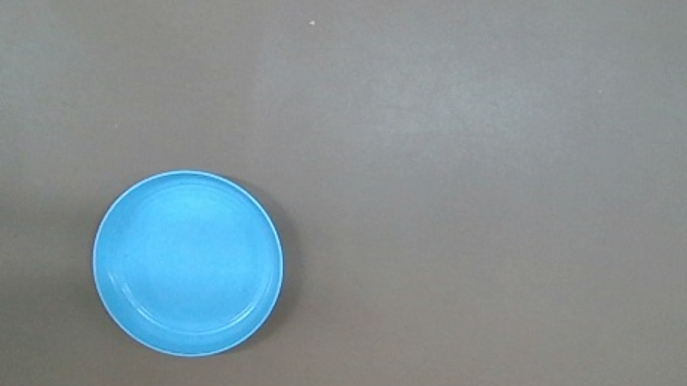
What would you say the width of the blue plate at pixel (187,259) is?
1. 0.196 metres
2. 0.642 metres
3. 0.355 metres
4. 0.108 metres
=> 1.
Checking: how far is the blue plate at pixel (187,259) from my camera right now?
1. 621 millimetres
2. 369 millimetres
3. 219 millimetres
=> 1.
